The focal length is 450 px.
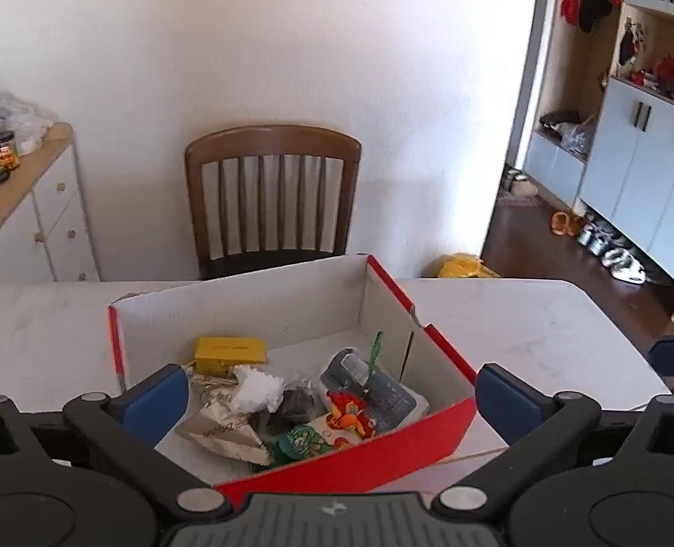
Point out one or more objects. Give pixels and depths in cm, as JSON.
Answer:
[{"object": "grey pouch", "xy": [374, 392], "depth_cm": 40.2}, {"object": "yellow box", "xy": [230, 350], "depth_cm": 43.4}, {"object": "wooden chair", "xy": [272, 197], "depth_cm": 120.0}]

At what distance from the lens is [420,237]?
4.784ft

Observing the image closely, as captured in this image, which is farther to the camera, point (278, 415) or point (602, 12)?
point (602, 12)

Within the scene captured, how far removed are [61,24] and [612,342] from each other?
4.395ft

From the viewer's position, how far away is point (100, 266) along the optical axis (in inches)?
49.54

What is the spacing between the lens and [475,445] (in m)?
0.420

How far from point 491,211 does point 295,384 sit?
1226 millimetres

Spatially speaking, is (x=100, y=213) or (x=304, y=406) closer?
(x=304, y=406)

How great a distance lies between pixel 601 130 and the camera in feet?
7.177

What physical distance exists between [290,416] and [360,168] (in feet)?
3.237

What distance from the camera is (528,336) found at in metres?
0.561

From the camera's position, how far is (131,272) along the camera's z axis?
4.261 feet

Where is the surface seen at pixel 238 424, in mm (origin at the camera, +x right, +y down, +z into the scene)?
(-85, 133, 370)

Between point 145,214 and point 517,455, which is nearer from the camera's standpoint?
point 517,455

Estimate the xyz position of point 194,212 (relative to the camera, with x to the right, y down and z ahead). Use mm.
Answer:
(-366, -157, 1106)

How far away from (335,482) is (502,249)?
217.5cm

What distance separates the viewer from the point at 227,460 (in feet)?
1.248

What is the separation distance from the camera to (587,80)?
2.584 m
